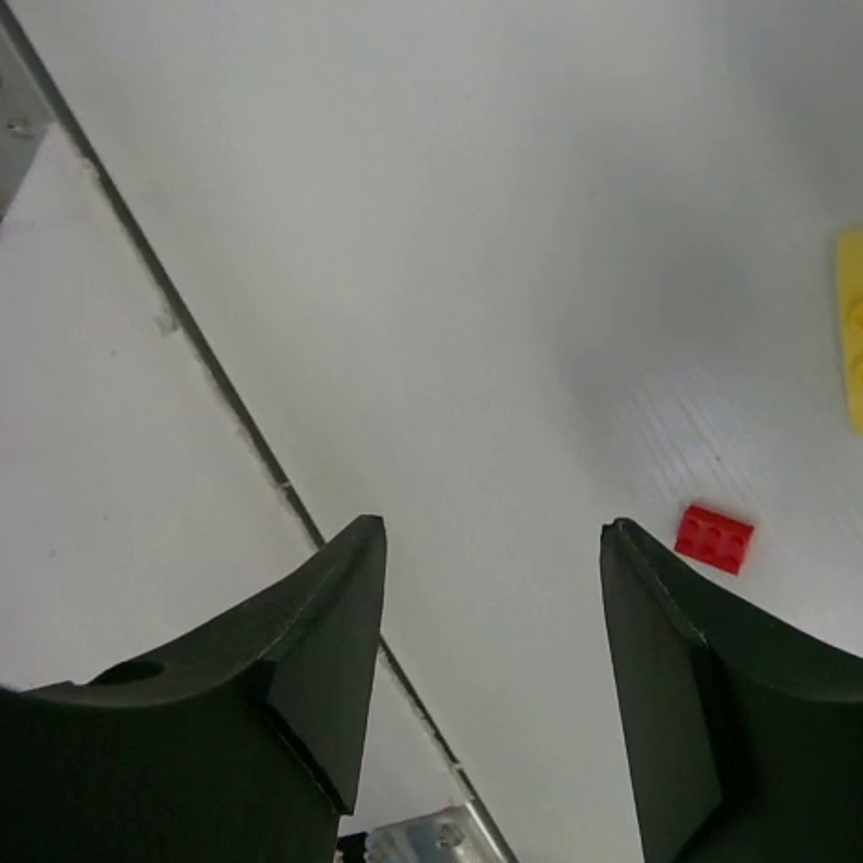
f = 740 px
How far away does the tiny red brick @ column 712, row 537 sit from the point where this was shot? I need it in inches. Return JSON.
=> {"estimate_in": 10.1}
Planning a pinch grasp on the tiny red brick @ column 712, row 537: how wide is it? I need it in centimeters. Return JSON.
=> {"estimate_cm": 2.3}
